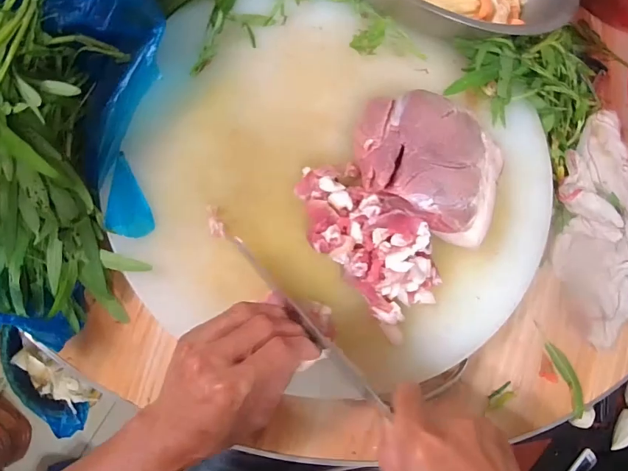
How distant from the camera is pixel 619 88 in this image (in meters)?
0.478

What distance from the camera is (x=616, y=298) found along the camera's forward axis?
370mm

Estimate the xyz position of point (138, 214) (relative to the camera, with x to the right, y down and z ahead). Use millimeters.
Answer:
(-145, -17, 355)

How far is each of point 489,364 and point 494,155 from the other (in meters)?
0.195

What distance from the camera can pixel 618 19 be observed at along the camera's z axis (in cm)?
49.9

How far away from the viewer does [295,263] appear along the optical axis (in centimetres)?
36.1

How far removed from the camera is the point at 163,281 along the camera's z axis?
13.87 inches

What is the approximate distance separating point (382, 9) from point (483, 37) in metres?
0.102

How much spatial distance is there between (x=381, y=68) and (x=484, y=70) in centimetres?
10.3

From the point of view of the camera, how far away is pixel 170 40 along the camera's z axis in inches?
15.62

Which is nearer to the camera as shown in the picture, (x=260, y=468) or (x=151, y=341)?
(x=151, y=341)

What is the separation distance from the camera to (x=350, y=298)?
0.361 m

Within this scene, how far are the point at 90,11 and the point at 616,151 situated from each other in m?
0.546

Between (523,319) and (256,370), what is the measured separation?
272 mm

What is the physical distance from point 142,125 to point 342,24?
219 mm

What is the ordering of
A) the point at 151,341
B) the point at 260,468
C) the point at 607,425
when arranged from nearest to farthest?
the point at 151,341 < the point at 260,468 < the point at 607,425

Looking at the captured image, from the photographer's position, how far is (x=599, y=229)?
0.391 m

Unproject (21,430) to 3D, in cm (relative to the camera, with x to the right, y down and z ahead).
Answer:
(-75.3, 51.8, 92.1)

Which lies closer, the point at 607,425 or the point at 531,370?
the point at 531,370

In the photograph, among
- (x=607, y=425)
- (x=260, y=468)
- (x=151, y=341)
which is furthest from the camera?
(x=607, y=425)

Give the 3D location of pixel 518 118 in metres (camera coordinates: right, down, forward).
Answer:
(0.206, -0.115, 0.411)

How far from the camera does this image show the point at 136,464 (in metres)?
0.297

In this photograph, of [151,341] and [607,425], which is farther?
[607,425]
